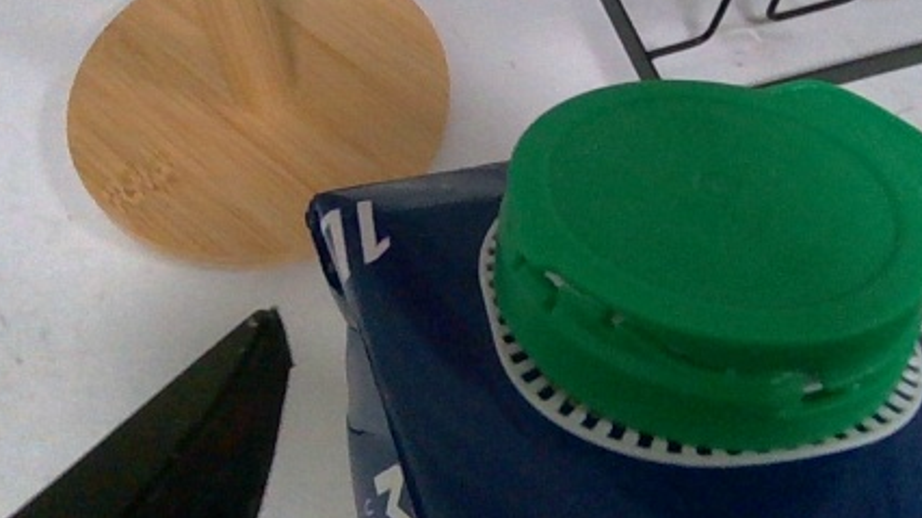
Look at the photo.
Lateral offset, tool tip to the green cap at 726,254? Give it in inches. right: 0.2
